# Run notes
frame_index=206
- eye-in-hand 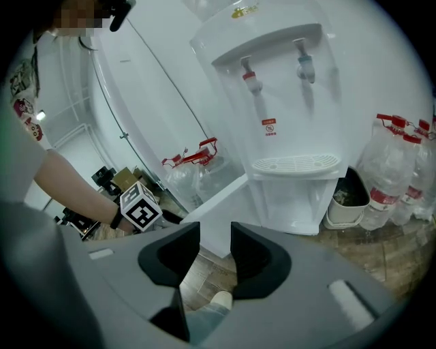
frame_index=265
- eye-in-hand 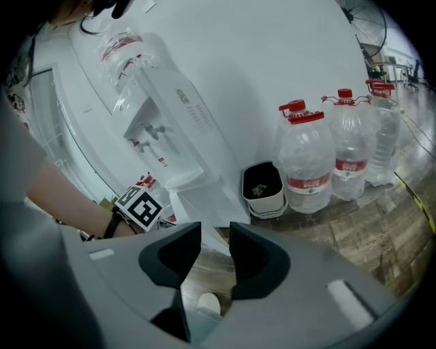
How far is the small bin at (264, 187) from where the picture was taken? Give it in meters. 0.517 m
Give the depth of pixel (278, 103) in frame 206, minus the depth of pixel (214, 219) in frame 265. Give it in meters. -0.472 m
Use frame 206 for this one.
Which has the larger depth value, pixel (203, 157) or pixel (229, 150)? pixel (229, 150)
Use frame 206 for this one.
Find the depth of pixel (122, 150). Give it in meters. 1.555 m
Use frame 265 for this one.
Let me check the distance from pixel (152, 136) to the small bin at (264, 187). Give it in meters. 0.547 m
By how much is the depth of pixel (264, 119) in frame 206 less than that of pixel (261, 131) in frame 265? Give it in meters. 0.261 m
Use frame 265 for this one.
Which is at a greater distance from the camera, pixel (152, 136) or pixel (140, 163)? pixel (140, 163)
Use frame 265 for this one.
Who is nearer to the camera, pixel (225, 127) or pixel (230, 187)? pixel (230, 187)
